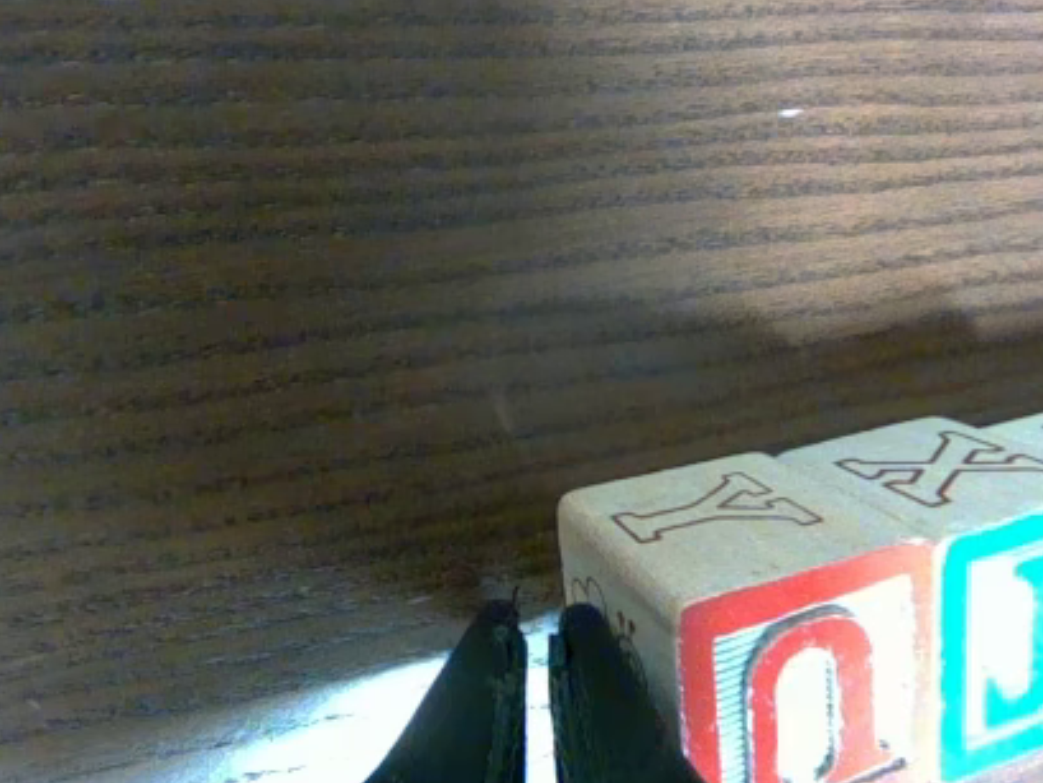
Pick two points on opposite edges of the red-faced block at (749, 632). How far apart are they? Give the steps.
True span ~ 3.1 cm
Edge pixels: (618, 635), (929, 628)
Span in the image = sqrt((929 - 618)**2 + (635 - 628)**2) = 311 px
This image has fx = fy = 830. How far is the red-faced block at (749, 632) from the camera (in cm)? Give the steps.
Distance from the camera = focal length * true span / span in the image = 830 * 3.1 / 311 = 8.3 cm
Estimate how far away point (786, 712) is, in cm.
7.9
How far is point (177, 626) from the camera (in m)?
0.088
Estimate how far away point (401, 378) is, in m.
0.091
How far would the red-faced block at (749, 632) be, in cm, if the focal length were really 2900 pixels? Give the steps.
Distance from the camera = focal length * true span / span in the image = 2900 * 3.1 / 311 = 28.9 cm
